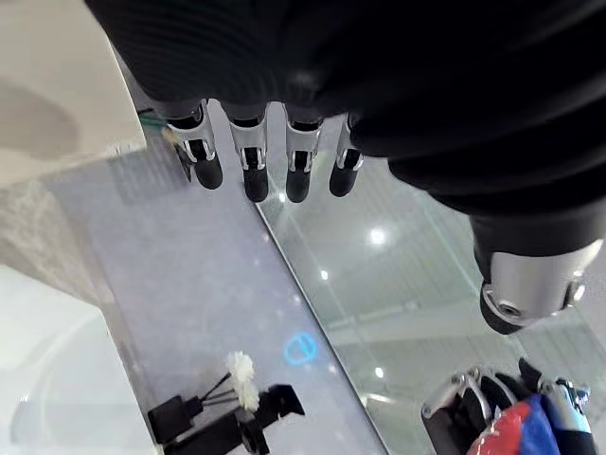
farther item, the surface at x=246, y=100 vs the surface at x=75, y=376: The surface at x=75, y=376.
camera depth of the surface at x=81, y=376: 31 cm.
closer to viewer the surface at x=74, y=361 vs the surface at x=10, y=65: The surface at x=10, y=65.
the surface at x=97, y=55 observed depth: 15 cm.
